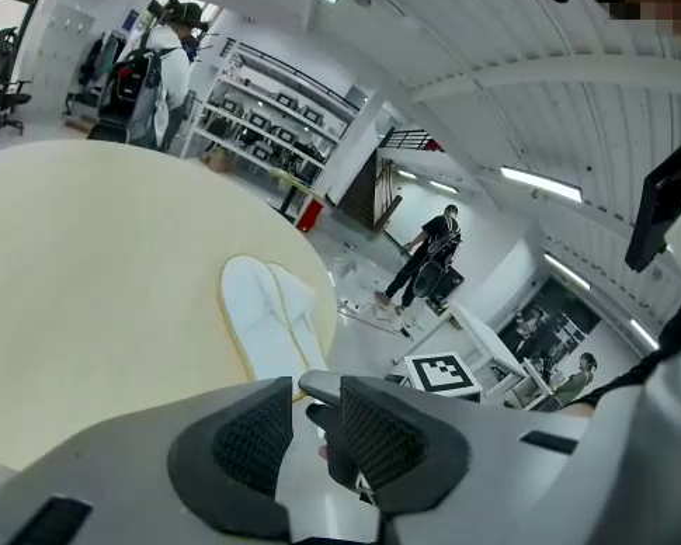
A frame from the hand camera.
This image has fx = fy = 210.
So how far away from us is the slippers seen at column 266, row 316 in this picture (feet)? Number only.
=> 1.0
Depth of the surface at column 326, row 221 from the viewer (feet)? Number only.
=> 15.2
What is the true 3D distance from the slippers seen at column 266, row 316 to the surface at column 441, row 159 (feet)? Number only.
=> 20.7
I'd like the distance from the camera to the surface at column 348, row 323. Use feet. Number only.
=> 6.5
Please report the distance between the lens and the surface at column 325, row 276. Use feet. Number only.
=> 2.0
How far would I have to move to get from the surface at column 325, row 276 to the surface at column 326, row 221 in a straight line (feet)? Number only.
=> 13.8
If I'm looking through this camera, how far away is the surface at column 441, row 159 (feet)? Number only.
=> 16.6
